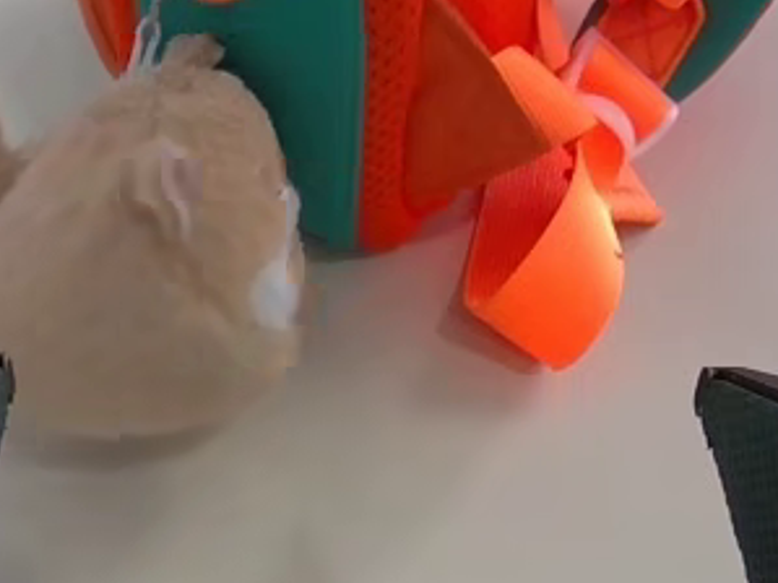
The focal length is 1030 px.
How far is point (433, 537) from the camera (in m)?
0.21
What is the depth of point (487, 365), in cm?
23.4
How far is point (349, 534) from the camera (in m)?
0.21
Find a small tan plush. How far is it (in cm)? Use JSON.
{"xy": [131, 251], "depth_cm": 17.5}
